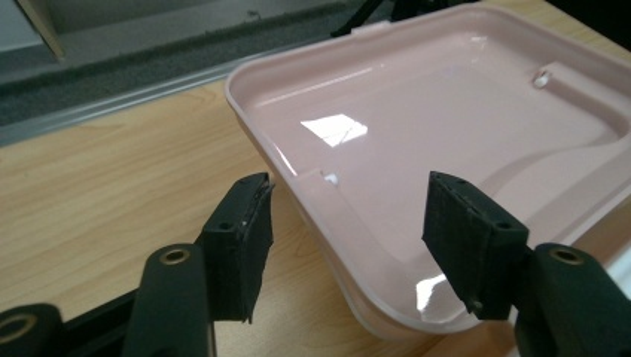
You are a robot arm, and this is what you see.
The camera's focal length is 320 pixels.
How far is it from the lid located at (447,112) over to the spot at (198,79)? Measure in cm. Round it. 113 centimeters
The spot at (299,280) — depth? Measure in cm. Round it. 22 centimeters
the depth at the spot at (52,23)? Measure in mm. 1232 millimeters
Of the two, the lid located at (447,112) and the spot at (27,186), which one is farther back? The spot at (27,186)
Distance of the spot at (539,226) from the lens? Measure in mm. 130 millimeters
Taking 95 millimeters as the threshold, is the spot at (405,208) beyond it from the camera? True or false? True
